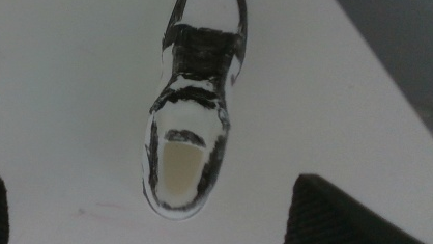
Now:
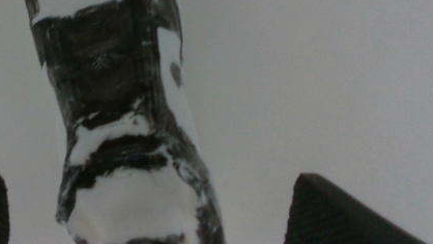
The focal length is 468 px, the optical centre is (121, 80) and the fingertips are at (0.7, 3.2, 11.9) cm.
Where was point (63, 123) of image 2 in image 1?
[171, 71]
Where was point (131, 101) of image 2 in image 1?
[209, 76]
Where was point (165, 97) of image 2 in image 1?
[225, 83]
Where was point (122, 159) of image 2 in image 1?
[195, 96]
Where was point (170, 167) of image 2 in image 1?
[215, 110]
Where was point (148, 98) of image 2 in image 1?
[218, 78]
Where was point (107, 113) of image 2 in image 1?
[195, 75]
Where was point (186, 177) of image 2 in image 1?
[222, 116]
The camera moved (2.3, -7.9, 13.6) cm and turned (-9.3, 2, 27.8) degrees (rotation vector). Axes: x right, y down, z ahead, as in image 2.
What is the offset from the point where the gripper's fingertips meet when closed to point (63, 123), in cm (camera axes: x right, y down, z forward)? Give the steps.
Same point in image 1: (171, 71)
Lens distortion: small
Without the rotation = (171, 71) rotated by (9.3, -2, -27.8) degrees = (128, -22)
Parallax in y = -22 − 123 = -145 px
Pixels from centre = -22 − 80 = -102 px
Depth = (focal length × move down − pixels from centre × move ahead) ÷ parallax = (468 × (-7.9) − (-102) × 13.6) ÷ (-145) = (-3697.2 − (-1387.2)) ÷ (-145) = -2310 ÷ (-145) = 15.9 cm
Right of the camera = (x − centre x) × depth ÷ focal length = (63 − 121) × 15.9 ÷ 468 = -2.0 cm
Down from the camera = (y − centre y) × depth ÷ focal length = (123 − 80) × 15.9 ÷ 468 = 1.5 cm
From the fingertips = (right, down, depth) − fingertips = (-2.0, 1.5, 15.9) − (0.7, 3.2, 11.9) = (-2.7, -1.7, 4.0) cm
Would closing now pinch that exact spot? no
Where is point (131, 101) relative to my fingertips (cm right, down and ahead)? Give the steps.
Same point in image 1: (209, 76)
Lens distortion: small
Without the rotation = (209, 76) rotated by (9.3, -2, -27.8) degrees = (164, -35)
Parallax in y = -35 − 101 = -136 px
Pixels from centre = -35 − 80 = -115 px
Depth = (focal length × move down − pixels from centre × move ahead) ÷ parallax = (468 × (-7.9) − (-115) × 13.6) ÷ (-136) = (-3697.2 − (-1564)) ÷ (-136) = -2133.2 ÷ (-136) = 15.7 cm
Right of the camera = (x − centre x) × depth ÷ focal length = (131 − 121) × 15.7 ÷ 468 = 0.3 cm
Down from the camera = (y − centre y) × depth ÷ focal length = (101 − 80) × 15.7 ÷ 468 = 0.7 cm
From the fingertips = (right, down, depth) − fingertips = (0.3, 0.7, 15.7) − (0.7, 3.2, 11.9) = (-0.4, -2.5, 3.8) cm
Would closing now pinch that exact spot? no
